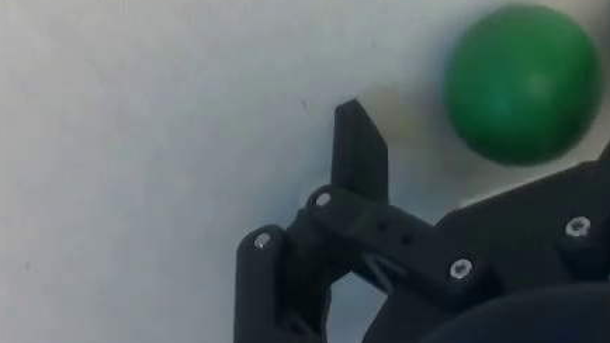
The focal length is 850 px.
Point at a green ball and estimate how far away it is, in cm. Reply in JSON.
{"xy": [524, 82], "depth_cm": 21.3}
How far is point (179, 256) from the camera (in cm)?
29.2
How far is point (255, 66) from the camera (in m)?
0.254
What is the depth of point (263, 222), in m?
0.285
